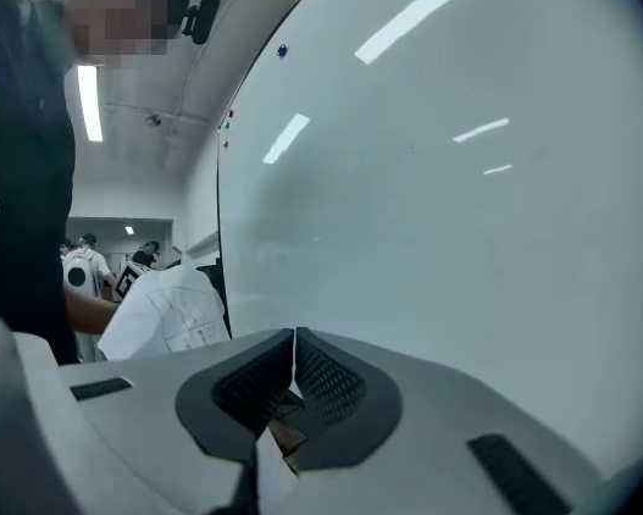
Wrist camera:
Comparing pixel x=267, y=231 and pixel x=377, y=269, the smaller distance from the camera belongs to pixel x=377, y=269.
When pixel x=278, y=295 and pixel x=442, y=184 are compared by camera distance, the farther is pixel x=278, y=295.
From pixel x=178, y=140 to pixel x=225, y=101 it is 113.9 centimetres.
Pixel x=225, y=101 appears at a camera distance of 147.6 centimetres.
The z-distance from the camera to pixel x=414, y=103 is 13.8 centimetres.
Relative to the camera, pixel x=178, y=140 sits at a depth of 193.1 centimetres.
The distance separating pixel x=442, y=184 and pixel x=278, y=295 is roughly 31.2 centimetres.
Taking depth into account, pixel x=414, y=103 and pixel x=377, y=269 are 17.4 centimetres apart.
